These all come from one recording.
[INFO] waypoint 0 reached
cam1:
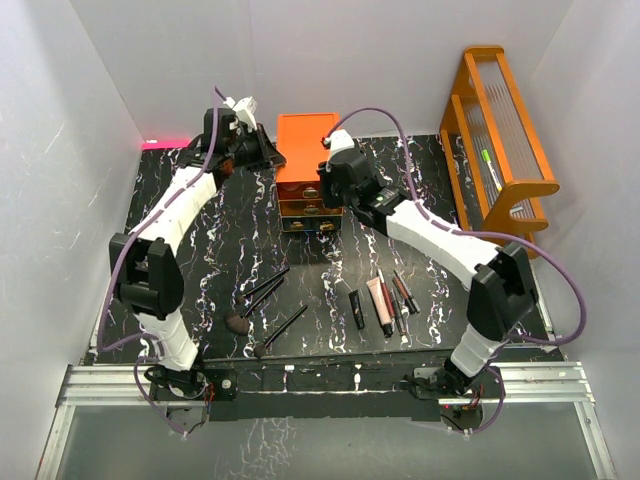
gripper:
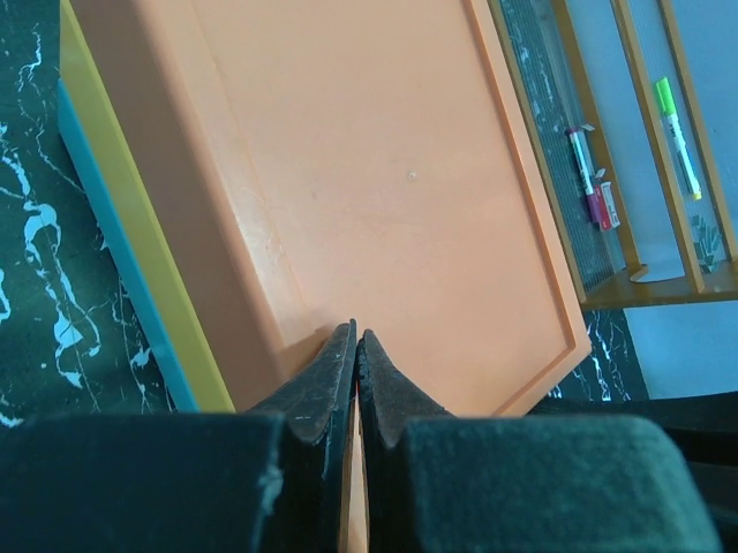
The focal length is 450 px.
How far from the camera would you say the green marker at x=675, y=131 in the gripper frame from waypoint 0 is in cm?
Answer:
About 49.5 centimetres
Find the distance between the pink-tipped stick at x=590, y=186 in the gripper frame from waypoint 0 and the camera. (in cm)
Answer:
About 65.8 centimetres
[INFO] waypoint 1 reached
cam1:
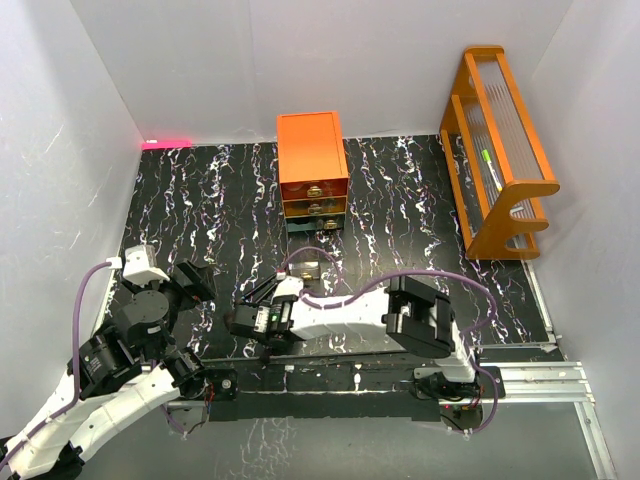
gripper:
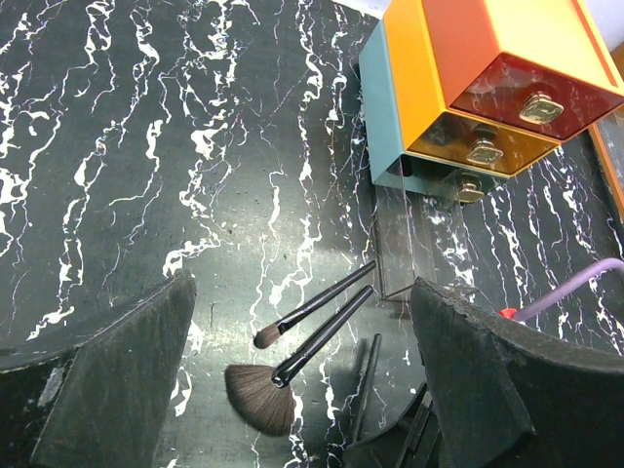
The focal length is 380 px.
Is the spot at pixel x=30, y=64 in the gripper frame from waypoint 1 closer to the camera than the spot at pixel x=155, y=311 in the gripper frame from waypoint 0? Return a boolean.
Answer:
False
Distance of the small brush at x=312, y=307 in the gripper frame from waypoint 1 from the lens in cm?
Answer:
About 39.4 centimetres
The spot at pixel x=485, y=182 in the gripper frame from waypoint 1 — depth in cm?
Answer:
About 49.8 centimetres
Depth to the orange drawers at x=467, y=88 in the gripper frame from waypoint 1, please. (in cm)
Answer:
About 35.0 centimetres
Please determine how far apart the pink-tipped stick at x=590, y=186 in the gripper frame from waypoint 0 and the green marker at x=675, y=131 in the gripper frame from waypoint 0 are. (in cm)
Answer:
About 16.6 centimetres
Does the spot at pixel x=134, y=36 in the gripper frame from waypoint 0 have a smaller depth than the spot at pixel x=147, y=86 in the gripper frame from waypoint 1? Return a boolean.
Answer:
True
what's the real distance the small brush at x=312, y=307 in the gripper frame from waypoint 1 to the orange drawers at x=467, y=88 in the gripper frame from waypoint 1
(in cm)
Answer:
About 25.8 centimetres
